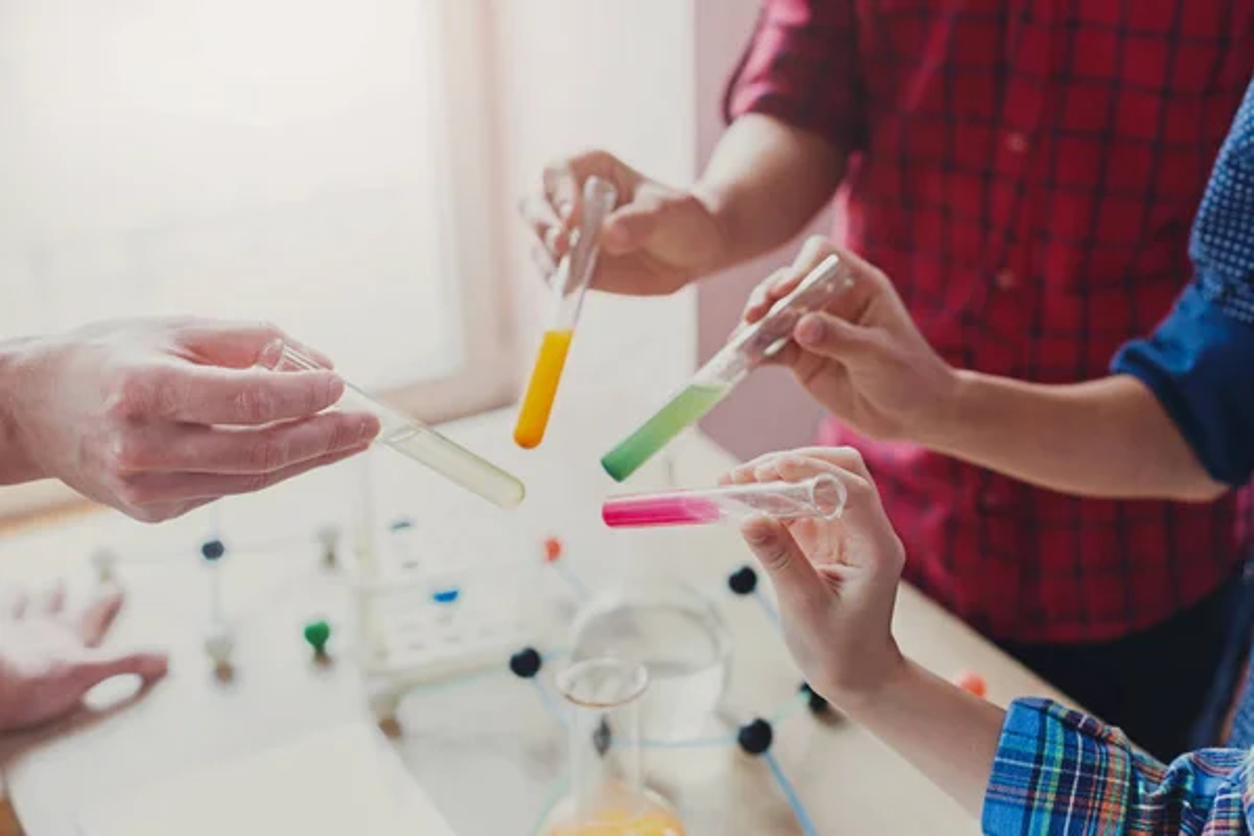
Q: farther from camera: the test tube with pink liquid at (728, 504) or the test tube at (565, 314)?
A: the test tube
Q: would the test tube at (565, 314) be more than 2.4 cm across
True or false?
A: false
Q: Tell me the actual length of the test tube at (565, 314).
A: 14.6 cm
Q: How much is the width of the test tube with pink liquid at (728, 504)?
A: 1.5 cm
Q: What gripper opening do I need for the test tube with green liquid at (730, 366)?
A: 1.7 cm
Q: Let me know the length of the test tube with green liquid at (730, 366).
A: 16.2 cm
